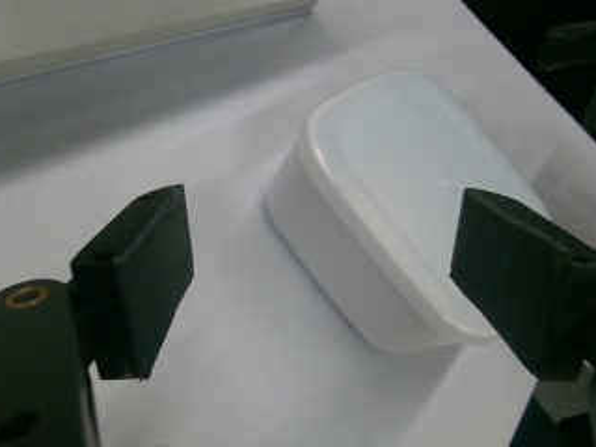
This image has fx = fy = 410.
box position in the image ... (405, 177)
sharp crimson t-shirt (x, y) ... Not visible
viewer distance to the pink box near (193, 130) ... Pink box not visible
3D distance between point (438, 133) and point (54, 25) ... 20.3 cm
